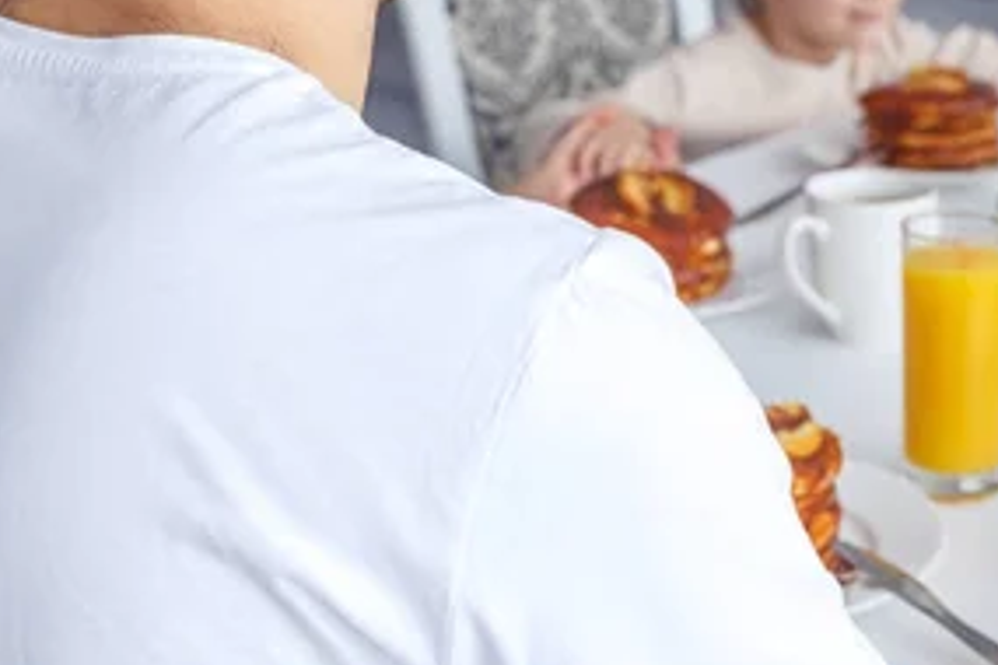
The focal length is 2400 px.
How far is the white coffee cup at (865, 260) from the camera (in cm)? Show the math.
Endpoints: (891, 171), (843, 344)
True size ≈ 11.8 cm
Size in pixels = sqrt((891 - 843)^2 + (344 - 171)^2) = 180 px
Depth = focal length * true size / size in pixels = 2400 * 11.8 / 180 = 157.3 cm
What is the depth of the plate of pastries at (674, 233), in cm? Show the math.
Endpoints: (587, 183), (725, 293)
True size ≈ 12.3 cm
Size in pixels = sqrt((725 - 587)^2 + (293 - 183)^2) = 176 px
Depth = focal length * true size / size in pixels = 2400 * 12.3 / 176 = 167.7 cm
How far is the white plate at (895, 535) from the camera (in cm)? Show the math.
Endpoints: (860, 458), (860, 614)
True size ≈ 8.1 cm
Size in pixels = 614 - 458 = 156 px
Depth = focal length * true size / size in pixels = 2400 * 8.1 / 156 = 124.6 cm
